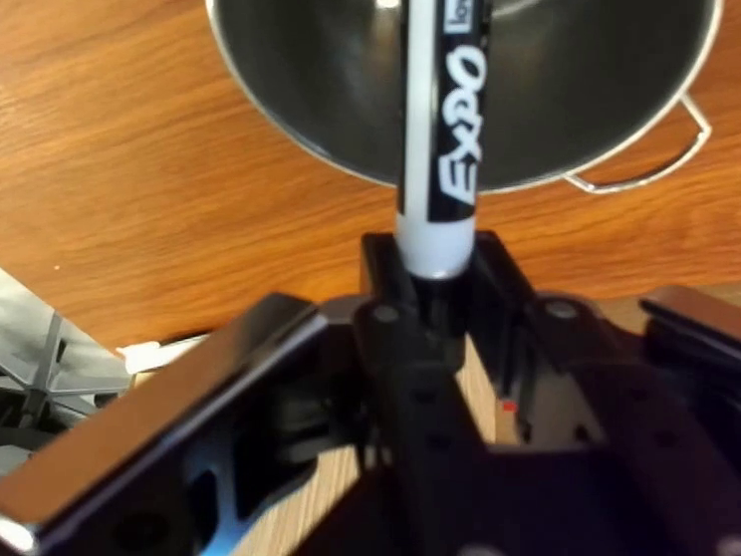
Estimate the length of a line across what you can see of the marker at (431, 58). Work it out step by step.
Real size ≈ 1.5 cm
Opposite edges: (402, 58), (486, 59)
Size in pixels = √((486 - 402)² + (59 - 58)²) = 84 px
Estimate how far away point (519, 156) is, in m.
0.178
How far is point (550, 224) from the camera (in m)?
0.288
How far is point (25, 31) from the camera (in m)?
0.262
